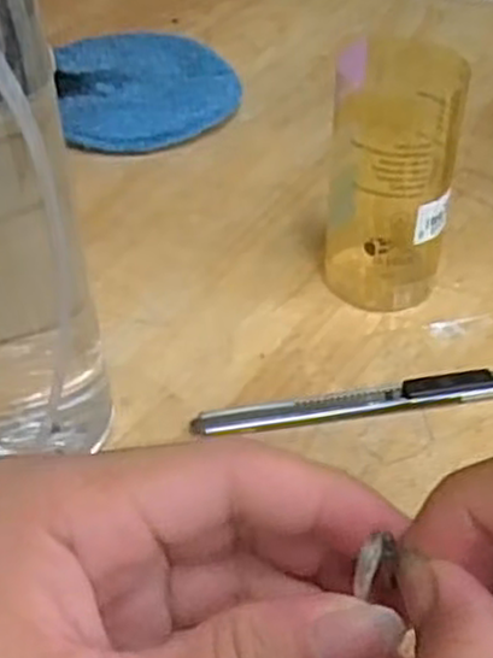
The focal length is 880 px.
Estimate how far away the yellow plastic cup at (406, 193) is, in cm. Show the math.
Opposite edges: (408, 39), (368, 312)
True size ≈ 11.4 cm
Size in the image = sqrt((408 - 368)^2 + (312 - 39)^2) = 276 px
Depth = focal length * true size / size in the image = 880 * 11.4 / 276 = 36.3 cm
